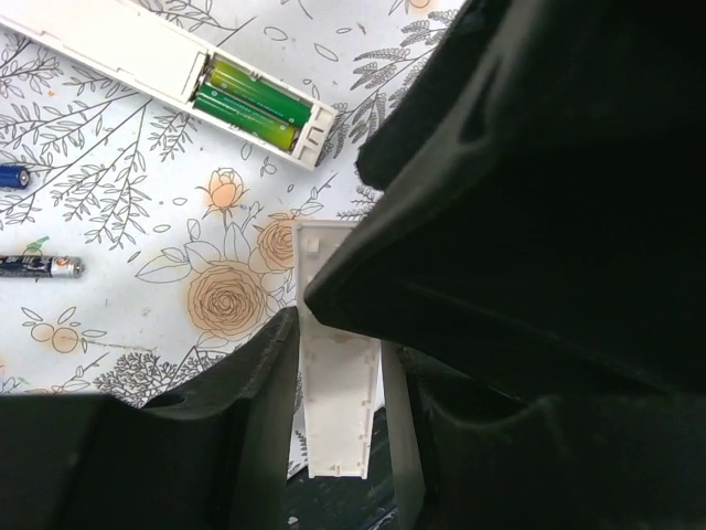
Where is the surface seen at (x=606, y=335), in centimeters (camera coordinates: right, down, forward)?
(3.7, 0.9, 6.1)

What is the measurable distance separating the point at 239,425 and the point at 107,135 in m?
0.173

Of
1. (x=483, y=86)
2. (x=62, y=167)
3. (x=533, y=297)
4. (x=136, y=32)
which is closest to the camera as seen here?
(x=483, y=86)

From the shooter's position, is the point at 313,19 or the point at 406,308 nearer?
the point at 406,308

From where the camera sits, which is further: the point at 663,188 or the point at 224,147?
the point at 224,147

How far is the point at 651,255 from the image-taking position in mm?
55

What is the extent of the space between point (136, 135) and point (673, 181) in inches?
7.97

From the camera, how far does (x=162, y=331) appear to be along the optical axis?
21.6 cm

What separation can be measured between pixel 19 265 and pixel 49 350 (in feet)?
0.146

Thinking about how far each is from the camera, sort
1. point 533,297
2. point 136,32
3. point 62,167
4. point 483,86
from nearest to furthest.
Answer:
point 483,86
point 533,297
point 136,32
point 62,167

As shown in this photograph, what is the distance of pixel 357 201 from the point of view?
0.743ft

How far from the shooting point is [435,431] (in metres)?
0.066

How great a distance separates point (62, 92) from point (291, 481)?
0.233 m

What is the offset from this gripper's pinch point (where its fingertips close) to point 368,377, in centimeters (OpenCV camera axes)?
(1.1, 2.3, 1.5)

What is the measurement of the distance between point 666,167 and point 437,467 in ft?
0.164

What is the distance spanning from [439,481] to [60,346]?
20.6cm

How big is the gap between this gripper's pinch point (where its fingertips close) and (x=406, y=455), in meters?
0.062

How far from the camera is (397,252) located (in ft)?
0.238

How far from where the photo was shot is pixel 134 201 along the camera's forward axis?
0.200 m

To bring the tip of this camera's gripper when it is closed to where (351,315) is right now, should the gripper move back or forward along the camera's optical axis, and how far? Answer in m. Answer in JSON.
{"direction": "back", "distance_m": 0.052}

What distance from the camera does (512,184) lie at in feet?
0.175

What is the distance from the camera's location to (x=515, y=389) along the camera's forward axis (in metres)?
0.082

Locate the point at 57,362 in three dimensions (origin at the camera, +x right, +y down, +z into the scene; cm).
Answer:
(-13.8, 4.5, 20.7)

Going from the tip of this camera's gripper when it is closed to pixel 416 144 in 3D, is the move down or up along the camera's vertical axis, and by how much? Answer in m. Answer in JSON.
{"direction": "up", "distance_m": 0.052}

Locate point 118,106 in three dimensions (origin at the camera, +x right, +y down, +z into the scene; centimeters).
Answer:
(-10.0, -7.2, 18.9)

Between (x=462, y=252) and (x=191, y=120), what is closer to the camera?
(x=462, y=252)

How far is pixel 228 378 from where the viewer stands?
8.7 centimetres
